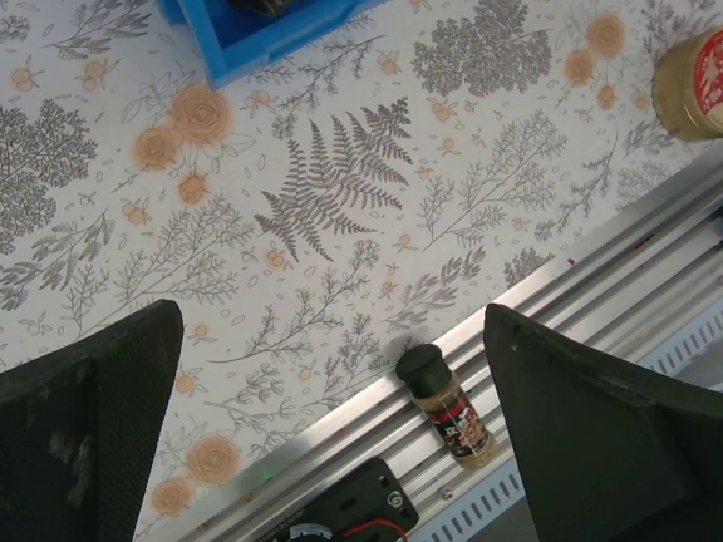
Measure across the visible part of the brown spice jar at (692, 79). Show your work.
True size ≈ 8.8 cm
Endpoints: (692, 39), (692, 139)
Size in the image = 139 - 39 = 100 px
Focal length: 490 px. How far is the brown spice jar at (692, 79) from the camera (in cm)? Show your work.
Distance = focal length · true size / size in the image = 490 · 8.8 / 100 = 43.1 cm
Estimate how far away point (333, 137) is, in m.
0.389
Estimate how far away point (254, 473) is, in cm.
39.2
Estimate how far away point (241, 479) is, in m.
0.390
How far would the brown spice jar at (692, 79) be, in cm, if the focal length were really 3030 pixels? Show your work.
Distance = focal length · true size / size in the image = 3030 · 8.8 / 100 = 266.6 cm
